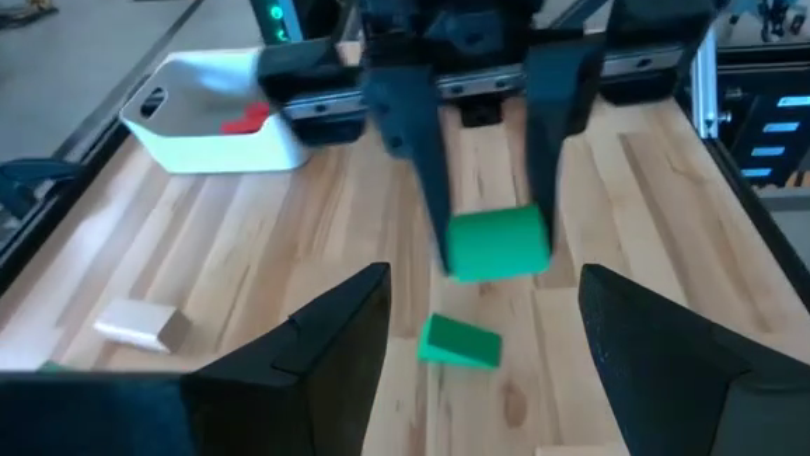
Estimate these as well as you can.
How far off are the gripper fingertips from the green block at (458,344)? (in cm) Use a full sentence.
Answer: The distance from the fingertips to the green block at (458,344) is 26.2 cm.
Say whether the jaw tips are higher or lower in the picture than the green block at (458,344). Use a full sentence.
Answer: The jaw tips are higher in the picture.
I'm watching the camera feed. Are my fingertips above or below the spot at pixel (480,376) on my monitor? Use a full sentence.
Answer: In the photo, the fingertips are above the spot at pixel (480,376).
